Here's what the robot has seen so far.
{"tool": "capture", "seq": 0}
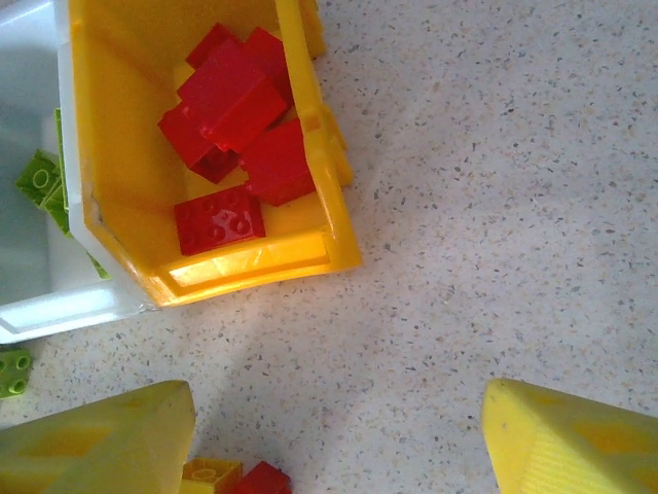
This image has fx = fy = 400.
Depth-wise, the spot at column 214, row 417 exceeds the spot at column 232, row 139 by 3.7 cm.
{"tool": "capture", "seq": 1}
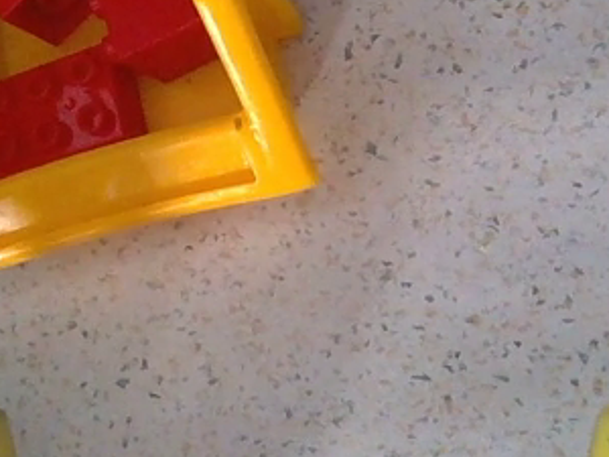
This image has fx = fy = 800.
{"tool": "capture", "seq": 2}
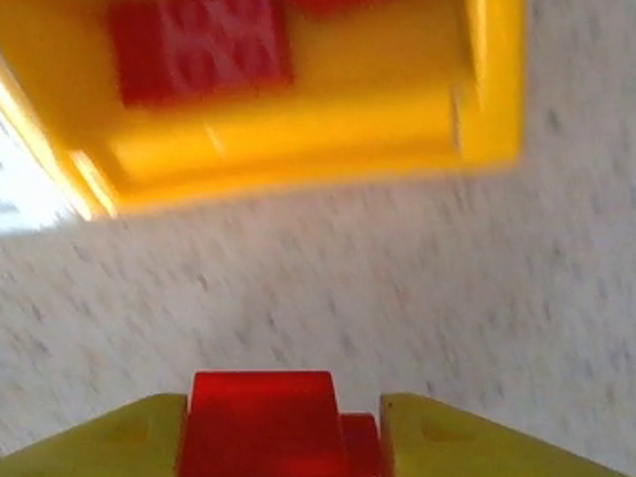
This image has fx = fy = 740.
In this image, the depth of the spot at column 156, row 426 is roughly 8.2 cm.
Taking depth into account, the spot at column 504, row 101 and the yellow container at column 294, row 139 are 5.1 cm apart.
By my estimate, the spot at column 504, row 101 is 16.5 cm from the camera.
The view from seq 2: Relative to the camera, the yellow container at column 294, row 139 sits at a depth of 18.2 cm.
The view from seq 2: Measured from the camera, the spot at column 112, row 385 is 24.0 cm away.
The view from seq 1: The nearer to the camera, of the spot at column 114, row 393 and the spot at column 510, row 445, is the spot at column 510, row 445.
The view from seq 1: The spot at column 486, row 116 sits 23.2 cm from the camera.
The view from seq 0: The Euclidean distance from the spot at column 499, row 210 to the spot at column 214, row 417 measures 20.6 cm.
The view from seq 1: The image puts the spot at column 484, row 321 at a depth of 23.0 cm.
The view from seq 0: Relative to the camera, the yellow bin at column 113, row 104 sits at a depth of 21.4 cm.
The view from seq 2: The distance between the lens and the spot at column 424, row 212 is 21.6 cm.
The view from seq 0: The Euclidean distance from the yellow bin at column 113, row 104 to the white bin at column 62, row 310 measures 12.3 cm.
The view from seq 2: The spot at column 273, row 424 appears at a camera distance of 8.4 cm.
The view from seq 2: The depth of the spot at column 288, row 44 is 21.4 cm.
